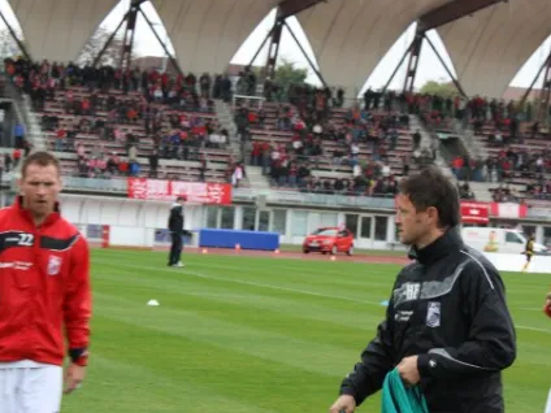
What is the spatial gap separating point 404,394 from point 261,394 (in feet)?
22.7

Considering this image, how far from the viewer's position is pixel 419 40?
70247 mm

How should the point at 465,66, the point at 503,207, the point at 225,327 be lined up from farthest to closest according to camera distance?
the point at 465,66
the point at 503,207
the point at 225,327

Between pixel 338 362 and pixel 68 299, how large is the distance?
326 inches

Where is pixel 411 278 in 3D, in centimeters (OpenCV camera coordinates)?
(58, 31, 543)

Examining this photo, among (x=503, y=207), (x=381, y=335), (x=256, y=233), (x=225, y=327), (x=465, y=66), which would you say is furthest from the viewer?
(x=465, y=66)

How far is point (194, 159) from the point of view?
59.6 meters

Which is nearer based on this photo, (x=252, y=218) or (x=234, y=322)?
(x=234, y=322)

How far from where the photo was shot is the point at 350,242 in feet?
174

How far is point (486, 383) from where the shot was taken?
5.30m

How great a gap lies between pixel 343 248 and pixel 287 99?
1807 centimetres

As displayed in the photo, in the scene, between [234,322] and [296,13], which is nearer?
[234,322]

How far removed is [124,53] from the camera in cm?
6693

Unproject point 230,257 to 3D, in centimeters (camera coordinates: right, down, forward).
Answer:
(-145, 166, 4111)

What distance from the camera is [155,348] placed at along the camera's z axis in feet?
49.1

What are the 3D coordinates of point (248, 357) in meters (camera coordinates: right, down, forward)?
(-0.31, 1.74, 14.63)

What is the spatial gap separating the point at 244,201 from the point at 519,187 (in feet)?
53.1

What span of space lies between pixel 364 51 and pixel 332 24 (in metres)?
3.11

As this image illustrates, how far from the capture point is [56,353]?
6.57 metres

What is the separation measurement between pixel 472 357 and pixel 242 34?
211 feet

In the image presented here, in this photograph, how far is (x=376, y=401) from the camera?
39.7ft

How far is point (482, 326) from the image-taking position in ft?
17.0

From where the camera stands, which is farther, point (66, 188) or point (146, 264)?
point (66, 188)
